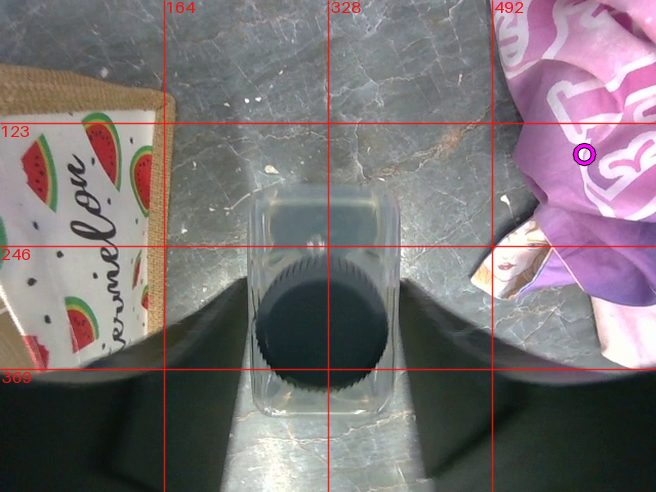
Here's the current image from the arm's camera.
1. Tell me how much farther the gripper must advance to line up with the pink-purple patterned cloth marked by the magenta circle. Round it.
9 centimeters
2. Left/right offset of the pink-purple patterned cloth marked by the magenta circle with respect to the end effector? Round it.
Right by 14 centimeters
